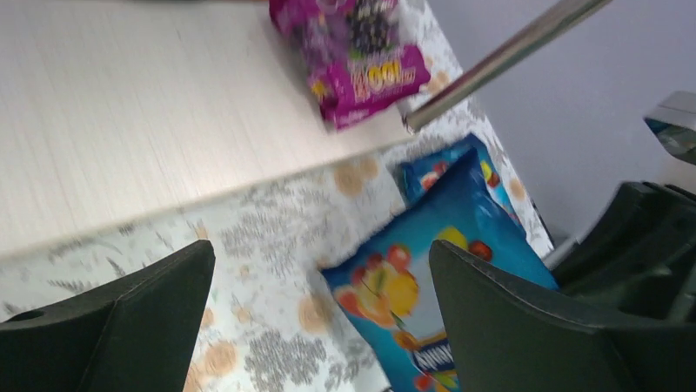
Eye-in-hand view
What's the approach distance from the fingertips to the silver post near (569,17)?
233 mm

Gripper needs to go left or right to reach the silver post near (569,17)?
right

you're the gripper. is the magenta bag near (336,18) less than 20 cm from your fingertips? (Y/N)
N

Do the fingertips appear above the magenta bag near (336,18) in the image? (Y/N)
N

